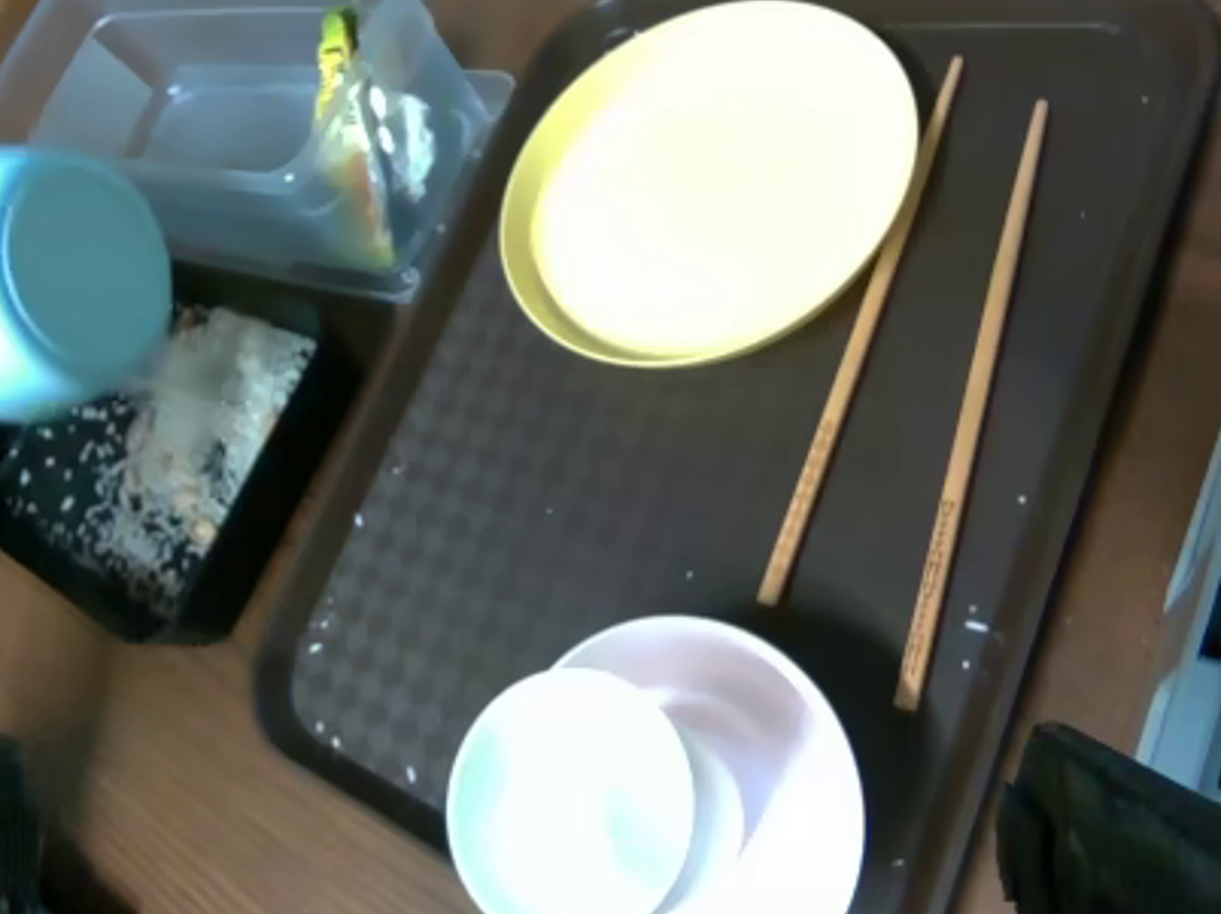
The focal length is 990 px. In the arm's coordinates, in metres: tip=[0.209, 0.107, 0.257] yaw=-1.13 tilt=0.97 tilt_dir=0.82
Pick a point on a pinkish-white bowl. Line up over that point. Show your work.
Pinkish-white bowl: pixel (800, 818)
Going straight down, the gripper lands at: (916, 894)
Error right in the image ≈ -0.026 m
Error up in the image ≈ 0.021 m
Image right, in the arm's axes = (cos(yaw), sin(yaw)) = (cos(-1.13), sin(-1.13)) = (0.427, -0.904)
Image up, in the arm's axes = (-sin(yaw), cos(yaw)) = (0.904, 0.427)
Move = error right × image right + error up × image up = -0.026 × (0.427, -0.904) + 0.021 × (0.904, 0.427) = (0.008, 0.032) m
New position = tip + move = (0.209, 0.107) + (0.008, 0.032) = (0.217, 0.139) m
Distance to move = √(0.008² + 0.032²) = 0.033 m
Lined up to begin with (within 0.02 m)? 0.033 ≥ 0.02, so no
